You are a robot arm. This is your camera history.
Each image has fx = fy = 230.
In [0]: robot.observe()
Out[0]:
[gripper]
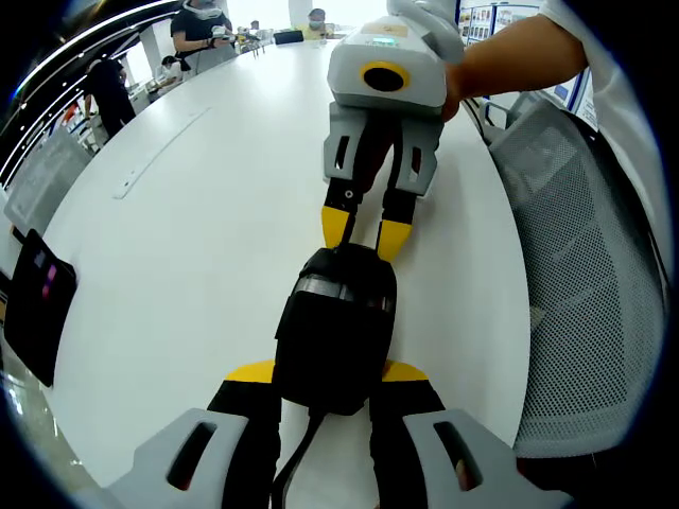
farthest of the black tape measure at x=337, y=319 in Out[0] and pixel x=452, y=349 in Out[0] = pixel x=452, y=349 in Out[0]
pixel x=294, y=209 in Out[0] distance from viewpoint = 21.5 centimeters
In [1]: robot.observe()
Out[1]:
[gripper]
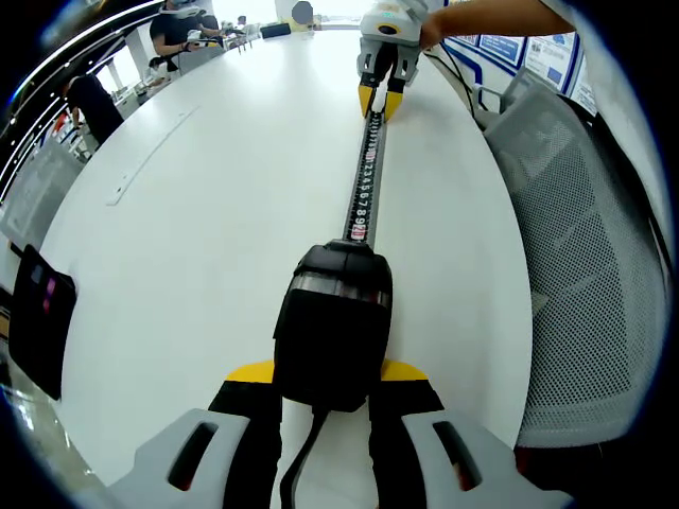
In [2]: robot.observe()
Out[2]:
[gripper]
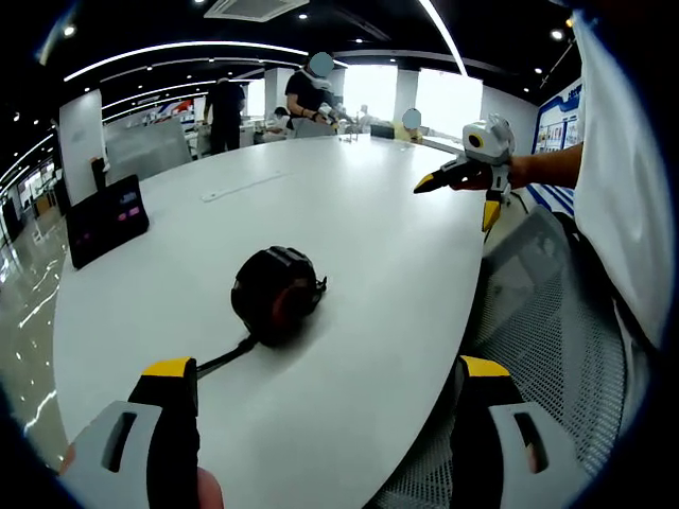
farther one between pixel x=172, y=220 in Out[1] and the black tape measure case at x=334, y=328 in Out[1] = pixel x=172, y=220 in Out[1]
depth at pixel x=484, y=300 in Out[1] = 15.9 centimeters
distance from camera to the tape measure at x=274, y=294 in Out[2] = 17.7 centimeters
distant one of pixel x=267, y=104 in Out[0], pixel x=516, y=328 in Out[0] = pixel x=267, y=104 in Out[0]
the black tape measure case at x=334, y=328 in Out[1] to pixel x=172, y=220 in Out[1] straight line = 24.2 centimeters
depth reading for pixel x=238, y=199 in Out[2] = 49.5 centimeters
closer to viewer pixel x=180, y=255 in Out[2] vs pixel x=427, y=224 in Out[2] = pixel x=180, y=255 in Out[2]
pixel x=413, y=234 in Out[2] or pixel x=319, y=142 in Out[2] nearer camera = pixel x=413, y=234 in Out[2]
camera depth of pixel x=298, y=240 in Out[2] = 37.1 centimeters
